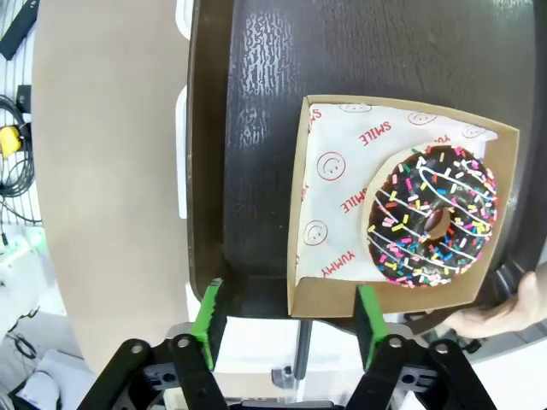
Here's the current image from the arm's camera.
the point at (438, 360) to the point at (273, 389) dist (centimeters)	56.1
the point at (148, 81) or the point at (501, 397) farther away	point at (501, 397)
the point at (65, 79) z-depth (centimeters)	34.0
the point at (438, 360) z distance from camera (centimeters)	8.8
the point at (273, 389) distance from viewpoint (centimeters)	55.6
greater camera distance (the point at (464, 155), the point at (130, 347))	point at (464, 155)
